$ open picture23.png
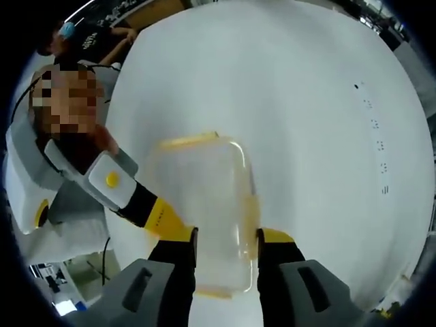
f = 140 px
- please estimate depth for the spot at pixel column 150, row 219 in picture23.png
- 8.2 cm
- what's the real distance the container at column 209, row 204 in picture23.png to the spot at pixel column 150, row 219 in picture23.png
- 11.8 cm
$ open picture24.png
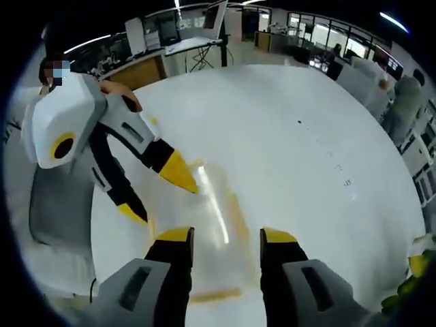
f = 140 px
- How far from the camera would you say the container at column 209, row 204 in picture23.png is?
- 19.5 cm
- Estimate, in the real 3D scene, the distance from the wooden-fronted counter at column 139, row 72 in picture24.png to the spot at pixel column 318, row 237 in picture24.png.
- 251.1 cm
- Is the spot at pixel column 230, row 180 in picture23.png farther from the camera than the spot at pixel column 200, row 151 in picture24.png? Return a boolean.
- False
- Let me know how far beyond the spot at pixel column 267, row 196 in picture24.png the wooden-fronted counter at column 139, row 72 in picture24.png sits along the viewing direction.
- 132.6 cm
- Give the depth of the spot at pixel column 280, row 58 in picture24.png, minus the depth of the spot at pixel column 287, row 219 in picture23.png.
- 296.2 cm
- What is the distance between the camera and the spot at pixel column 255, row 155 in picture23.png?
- 19.1 cm
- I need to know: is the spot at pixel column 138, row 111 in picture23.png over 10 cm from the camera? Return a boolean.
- True
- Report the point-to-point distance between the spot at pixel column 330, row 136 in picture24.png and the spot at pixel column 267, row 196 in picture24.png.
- 28.0 cm
